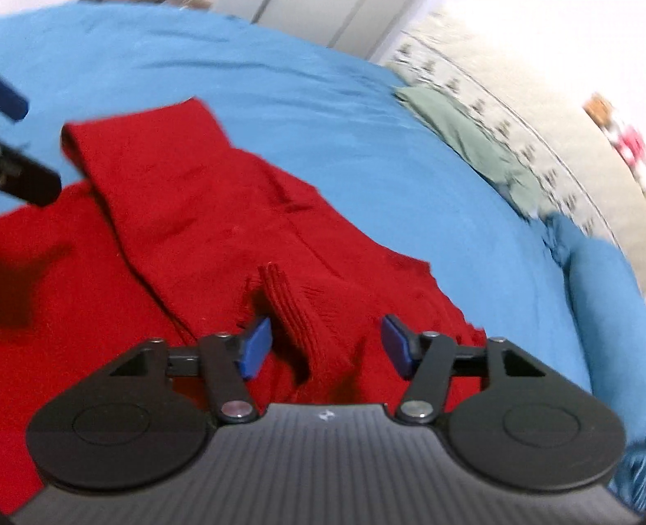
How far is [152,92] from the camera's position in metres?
0.24

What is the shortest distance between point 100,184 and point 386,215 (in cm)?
29.1

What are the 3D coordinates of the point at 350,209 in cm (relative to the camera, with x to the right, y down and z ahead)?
(2.8, -5.3, 30.9)

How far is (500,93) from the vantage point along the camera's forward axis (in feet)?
3.37

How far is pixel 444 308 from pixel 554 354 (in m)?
0.35

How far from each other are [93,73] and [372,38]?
1561 mm

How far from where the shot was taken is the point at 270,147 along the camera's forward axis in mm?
299

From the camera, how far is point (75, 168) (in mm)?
142

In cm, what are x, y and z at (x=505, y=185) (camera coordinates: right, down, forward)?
(60.4, -25.4, 87.3)

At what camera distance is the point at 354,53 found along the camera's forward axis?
4.399 ft

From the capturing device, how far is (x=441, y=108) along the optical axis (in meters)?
0.95

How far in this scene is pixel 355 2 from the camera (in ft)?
3.28

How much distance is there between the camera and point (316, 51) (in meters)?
0.77

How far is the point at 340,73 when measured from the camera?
77.2cm

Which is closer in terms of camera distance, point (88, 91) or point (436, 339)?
point (436, 339)

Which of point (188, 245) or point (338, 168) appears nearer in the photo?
point (188, 245)

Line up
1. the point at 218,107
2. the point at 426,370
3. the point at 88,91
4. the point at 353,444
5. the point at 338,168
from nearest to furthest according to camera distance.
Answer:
the point at 353,444 < the point at 426,370 < the point at 88,91 < the point at 218,107 < the point at 338,168

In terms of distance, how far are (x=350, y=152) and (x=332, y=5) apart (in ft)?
3.43

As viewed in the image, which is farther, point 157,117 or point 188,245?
point 157,117

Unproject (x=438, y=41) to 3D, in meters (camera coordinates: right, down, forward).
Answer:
(0.534, -1.019, 1.078)

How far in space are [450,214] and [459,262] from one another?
0.482 ft

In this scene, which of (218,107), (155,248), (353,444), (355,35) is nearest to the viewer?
(353,444)

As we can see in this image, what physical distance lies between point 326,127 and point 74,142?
0.35m
